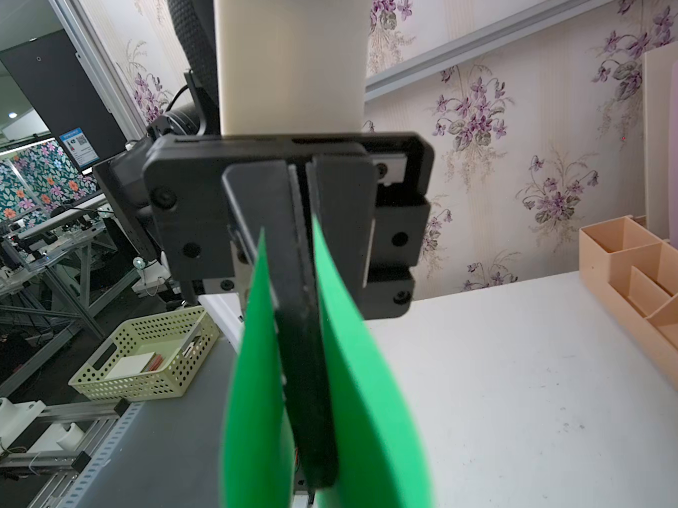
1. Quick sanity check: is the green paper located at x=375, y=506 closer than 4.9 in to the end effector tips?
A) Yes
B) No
A) Yes
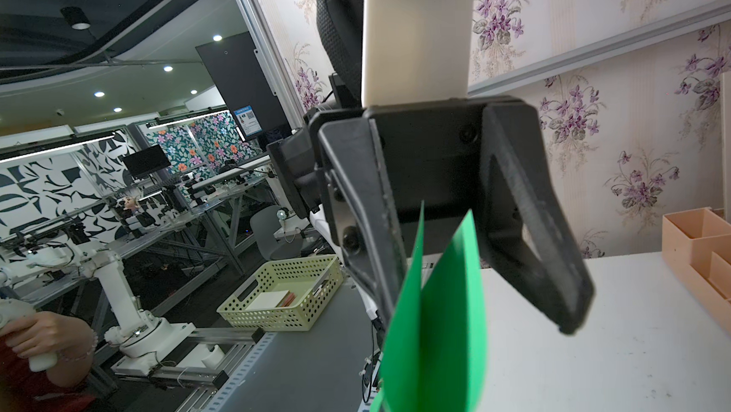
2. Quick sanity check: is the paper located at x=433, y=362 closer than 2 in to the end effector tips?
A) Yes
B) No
A) Yes
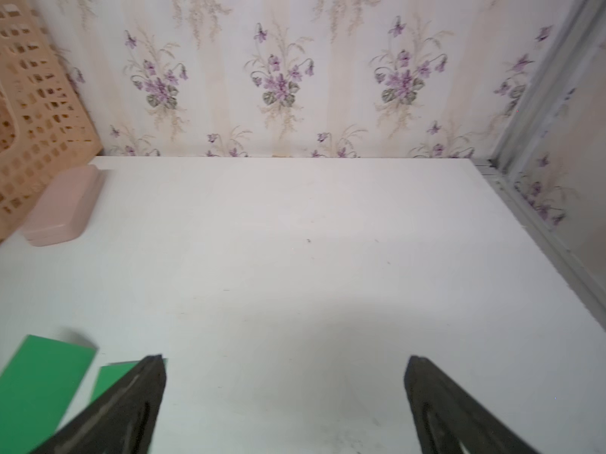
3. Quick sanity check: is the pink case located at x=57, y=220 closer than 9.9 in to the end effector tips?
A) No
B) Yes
A) No
